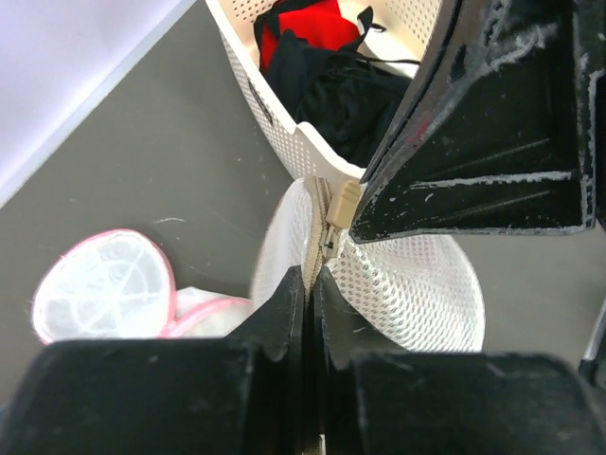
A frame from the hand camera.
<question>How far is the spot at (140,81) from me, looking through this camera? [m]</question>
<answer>0.540</answer>
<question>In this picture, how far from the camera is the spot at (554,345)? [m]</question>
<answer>0.419</answer>
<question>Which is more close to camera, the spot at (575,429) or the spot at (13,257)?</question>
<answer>spot at (575,429)</answer>
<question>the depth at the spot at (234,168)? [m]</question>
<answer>0.493</answer>
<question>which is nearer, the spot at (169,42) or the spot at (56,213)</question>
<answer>spot at (56,213)</answer>
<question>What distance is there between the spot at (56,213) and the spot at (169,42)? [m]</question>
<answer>0.302</answer>
